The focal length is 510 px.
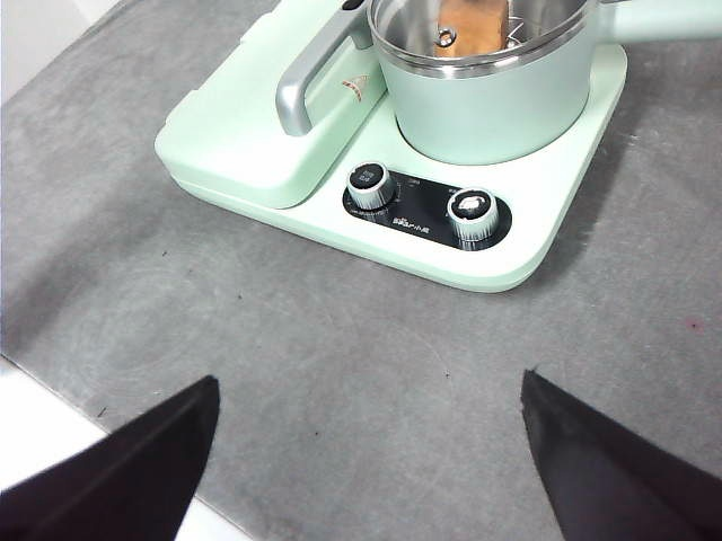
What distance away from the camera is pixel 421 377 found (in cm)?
36.3

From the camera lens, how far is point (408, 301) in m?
0.399

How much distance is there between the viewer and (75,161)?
0.628 metres

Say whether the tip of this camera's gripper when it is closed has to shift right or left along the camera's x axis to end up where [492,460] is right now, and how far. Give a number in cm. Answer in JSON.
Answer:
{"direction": "right", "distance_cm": 7.6}

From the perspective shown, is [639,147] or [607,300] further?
[639,147]

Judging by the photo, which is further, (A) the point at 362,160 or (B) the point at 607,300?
(A) the point at 362,160

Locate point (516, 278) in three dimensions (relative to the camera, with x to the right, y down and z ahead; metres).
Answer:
(0.097, 0.007, 0.339)

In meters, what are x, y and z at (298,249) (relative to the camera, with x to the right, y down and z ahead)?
(-0.065, -0.017, 0.457)

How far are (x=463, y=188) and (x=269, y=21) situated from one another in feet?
0.959

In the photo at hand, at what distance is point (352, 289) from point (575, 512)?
0.328m

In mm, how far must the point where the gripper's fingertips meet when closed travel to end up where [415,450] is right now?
234

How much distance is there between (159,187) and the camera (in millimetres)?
557

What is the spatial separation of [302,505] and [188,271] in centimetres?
24.4

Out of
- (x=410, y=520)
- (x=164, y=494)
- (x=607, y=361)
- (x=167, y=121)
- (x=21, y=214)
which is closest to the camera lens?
(x=164, y=494)

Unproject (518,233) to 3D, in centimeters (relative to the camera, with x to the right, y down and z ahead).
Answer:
(10.0, -2.4, 34.3)

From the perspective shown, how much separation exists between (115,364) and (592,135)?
0.427 m

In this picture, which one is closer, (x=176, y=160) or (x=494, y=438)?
(x=494, y=438)

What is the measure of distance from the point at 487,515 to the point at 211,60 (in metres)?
0.627

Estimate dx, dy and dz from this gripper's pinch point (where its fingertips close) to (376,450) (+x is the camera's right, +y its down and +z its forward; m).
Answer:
(0.003, 0.093, 0.221)

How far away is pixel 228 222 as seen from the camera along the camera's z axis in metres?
0.500

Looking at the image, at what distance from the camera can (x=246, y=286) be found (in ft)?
1.476

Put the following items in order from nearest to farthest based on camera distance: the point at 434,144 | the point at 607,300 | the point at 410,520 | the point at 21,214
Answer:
the point at 410,520 → the point at 607,300 → the point at 434,144 → the point at 21,214

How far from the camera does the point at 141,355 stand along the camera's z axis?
43.9cm

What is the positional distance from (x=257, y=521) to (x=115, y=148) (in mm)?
482

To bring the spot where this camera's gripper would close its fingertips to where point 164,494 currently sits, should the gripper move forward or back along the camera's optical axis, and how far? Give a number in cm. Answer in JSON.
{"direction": "back", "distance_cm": 2.7}

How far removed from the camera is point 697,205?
1.243 feet

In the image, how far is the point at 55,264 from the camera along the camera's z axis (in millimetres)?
533
